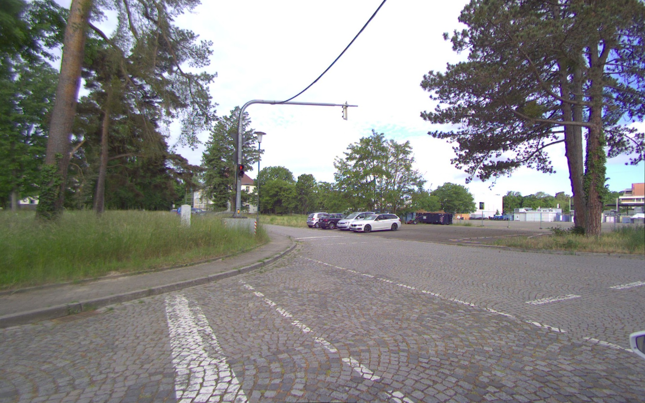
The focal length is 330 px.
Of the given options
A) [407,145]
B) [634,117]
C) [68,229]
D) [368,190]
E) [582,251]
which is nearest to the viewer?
[68,229]

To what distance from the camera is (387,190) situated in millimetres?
34990

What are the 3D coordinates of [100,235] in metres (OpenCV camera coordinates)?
(-5.60, 0.76, 8.24)

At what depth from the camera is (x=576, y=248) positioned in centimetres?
1392

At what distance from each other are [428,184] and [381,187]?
6.29 m

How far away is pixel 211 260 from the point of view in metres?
9.46

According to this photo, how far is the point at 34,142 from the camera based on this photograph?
187 feet

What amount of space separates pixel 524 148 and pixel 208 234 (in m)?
20.8

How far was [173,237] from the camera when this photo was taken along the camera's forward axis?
953 cm

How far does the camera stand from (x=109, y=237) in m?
7.87

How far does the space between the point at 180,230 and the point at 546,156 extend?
24.8 meters

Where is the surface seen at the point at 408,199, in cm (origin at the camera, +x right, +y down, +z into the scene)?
(930, -48, 3689)

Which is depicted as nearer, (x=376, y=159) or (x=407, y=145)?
(x=376, y=159)

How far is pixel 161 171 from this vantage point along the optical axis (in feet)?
91.6

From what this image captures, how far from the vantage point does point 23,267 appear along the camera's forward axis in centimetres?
608

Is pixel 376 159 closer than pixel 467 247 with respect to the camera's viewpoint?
No

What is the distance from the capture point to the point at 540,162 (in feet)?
80.0

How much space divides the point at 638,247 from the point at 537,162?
480 inches

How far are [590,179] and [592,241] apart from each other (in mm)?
4514

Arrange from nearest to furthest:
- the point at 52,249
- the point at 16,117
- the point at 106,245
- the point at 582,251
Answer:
the point at 52,249 < the point at 106,245 < the point at 582,251 < the point at 16,117

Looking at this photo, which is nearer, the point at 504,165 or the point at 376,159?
the point at 504,165

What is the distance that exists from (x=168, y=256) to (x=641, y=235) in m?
19.4

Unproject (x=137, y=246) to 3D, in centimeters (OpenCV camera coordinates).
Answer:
(-456, 99, 804)
